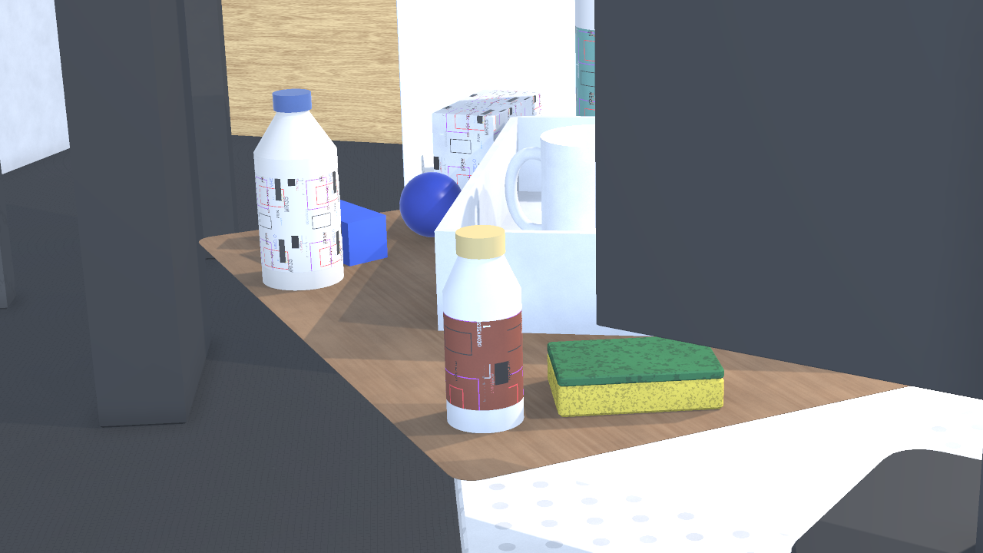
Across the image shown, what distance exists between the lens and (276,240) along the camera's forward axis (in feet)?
4.096

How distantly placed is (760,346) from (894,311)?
0.261ft

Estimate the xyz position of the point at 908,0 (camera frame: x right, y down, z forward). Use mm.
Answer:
(199, -132, 761)

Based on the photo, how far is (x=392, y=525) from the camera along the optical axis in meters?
2.246

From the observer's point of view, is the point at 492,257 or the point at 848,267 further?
the point at 492,257

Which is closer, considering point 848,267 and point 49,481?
point 848,267

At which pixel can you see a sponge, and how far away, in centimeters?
[633, 376], 98.9 centimeters

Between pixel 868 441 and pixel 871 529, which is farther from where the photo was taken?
pixel 868 441

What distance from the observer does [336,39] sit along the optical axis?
179.27 inches

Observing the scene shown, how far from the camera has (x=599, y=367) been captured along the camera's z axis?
1002 millimetres

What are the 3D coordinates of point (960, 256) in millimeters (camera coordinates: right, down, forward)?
(229, -10, 780)

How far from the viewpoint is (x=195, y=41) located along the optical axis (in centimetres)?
337.5

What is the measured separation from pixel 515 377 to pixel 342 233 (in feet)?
1.246

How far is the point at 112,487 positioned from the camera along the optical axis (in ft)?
7.851

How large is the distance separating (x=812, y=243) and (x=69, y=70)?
182.8cm

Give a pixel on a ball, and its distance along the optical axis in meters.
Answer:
(427, 201), 1.358 meters

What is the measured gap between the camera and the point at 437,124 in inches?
59.91

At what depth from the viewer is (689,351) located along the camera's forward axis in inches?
40.40

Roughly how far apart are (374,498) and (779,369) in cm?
134.3
